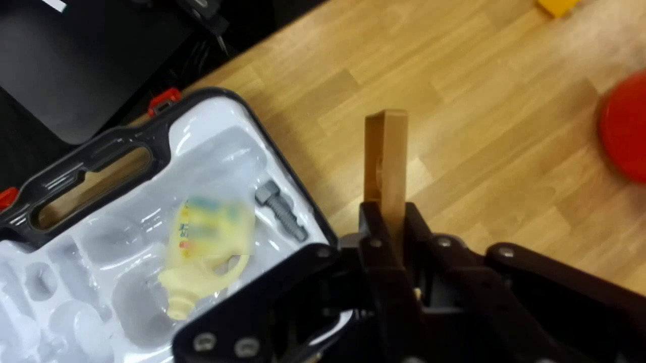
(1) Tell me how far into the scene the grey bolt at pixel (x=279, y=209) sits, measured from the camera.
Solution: about 29.6cm
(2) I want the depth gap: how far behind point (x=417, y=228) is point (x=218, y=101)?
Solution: about 15.6cm
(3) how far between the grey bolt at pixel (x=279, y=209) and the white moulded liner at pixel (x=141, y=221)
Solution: about 10.7cm
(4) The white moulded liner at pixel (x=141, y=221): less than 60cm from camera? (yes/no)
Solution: yes
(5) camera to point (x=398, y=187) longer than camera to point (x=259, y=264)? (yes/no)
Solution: no
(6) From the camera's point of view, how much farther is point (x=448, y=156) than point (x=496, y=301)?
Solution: about 26.7cm
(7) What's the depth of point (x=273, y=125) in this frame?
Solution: about 35.4cm
